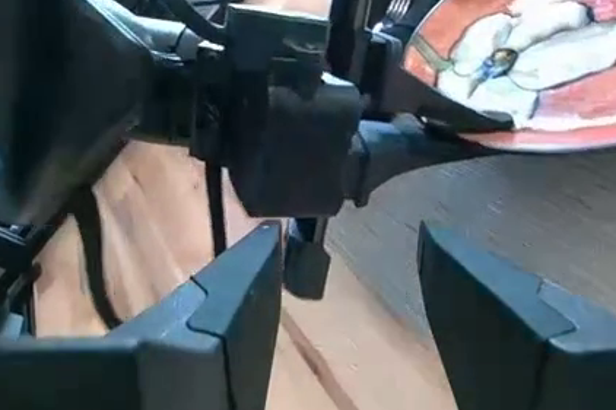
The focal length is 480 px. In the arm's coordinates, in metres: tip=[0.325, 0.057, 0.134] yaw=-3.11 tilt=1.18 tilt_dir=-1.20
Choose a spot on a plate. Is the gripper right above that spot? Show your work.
Plate: at (602, 37)
Where the gripper would land: (555, 383)
Error right in the image: about 0.077 m
Error up in the image: about 0.152 m
Image right, in the arm's axes = (cos(yaw), sin(yaw)) = (cos(-3.11), sin(-3.11)) = (-1.000, -0.032)
Image up, in the arm's axes = (-sin(yaw), cos(yaw)) = (0.032, -1.000)
Move = error right * image right + error up * image up = 0.077 * (-1.000, -0.032) + 0.152 * (0.032, -1.000) = (-0.072, -0.154) m
New position = tip + move = (0.325, 0.057) + (-0.072, -0.154) = (0.253, -0.097) m
Distance to move = sqrt((-0.072)^2 + (-0.154)^2) = 0.170 m
Lined up (within 0.02 m)? 0.170 >= 0.02, so no
